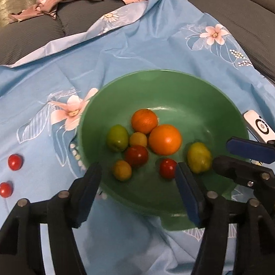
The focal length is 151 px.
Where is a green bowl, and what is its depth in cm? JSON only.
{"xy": [189, 94], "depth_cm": 23.5}
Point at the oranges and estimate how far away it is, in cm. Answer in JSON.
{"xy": [164, 139], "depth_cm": 19.5}
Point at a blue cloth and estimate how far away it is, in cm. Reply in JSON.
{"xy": [115, 47], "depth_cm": 38.5}
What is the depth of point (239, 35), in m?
0.42
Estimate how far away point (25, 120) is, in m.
0.25
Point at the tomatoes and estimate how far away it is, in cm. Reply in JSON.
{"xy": [136, 155], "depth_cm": 19.4}
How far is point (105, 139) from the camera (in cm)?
21.3
